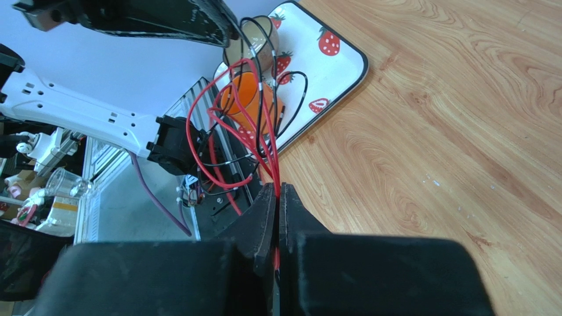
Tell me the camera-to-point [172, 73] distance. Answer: Approx. 28.8 inches
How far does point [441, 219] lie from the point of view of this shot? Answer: Approx. 12.5 inches
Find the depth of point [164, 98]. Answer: Approx. 30.5 inches
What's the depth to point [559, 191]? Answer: Approx. 10.7 inches
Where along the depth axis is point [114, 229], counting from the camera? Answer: Approx. 28.4 inches
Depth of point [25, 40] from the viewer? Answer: Approx. 22.0 inches
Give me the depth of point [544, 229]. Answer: Approx. 10.5 inches
